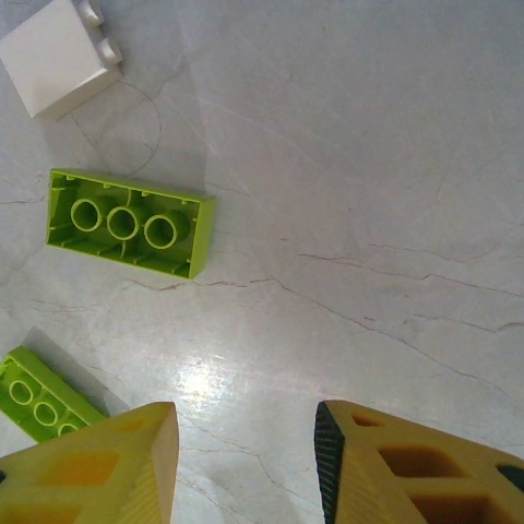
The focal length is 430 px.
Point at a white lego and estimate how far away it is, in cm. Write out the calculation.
Location: (60, 60)
Edge pixels: (12, 81), (101, 35)
Size in the image = √((101 - 12)² + (81 - 35)²) = 100 px
Actual size ≈ 4.1 cm
Distance = focal length · actual size / size in the image = 430 · 4.1 / 100 = 17.6 cm
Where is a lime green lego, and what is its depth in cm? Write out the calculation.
Location: (142, 224)
Edge pixels: (49, 205), (210, 239)
Size in the image = √((210 - 49)² + (239 - 205)²) = 165 px
Actual size ≈ 6.6 cm
Distance = focal length · actual size / size in the image = 430 · 6.6 / 165 = 17.2 cm
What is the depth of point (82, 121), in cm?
18.5
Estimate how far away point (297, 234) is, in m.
0.175
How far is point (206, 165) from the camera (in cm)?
17.7
